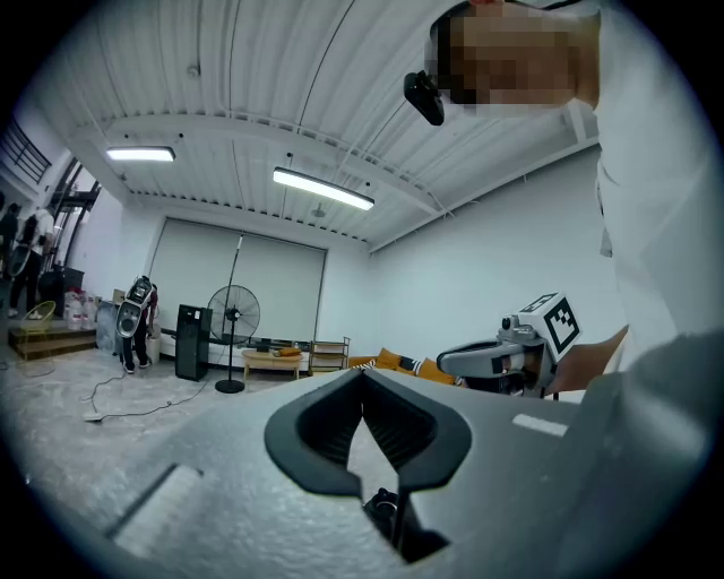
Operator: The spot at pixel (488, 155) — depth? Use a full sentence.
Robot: Measured from the camera, the spot at pixel (488, 155) is 4.2 feet away.
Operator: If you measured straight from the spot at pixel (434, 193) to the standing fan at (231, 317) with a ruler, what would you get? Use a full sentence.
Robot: Taking depth into account, the spot at pixel (434, 193) and the standing fan at (231, 317) are 10.8 feet apart.
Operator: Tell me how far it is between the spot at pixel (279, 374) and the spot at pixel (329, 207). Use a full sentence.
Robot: The spot at pixel (329, 207) lies at a distance from the spot at pixel (279, 374) of about 10.3 feet.
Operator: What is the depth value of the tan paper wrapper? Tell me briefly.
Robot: I can't see the tan paper wrapper here.
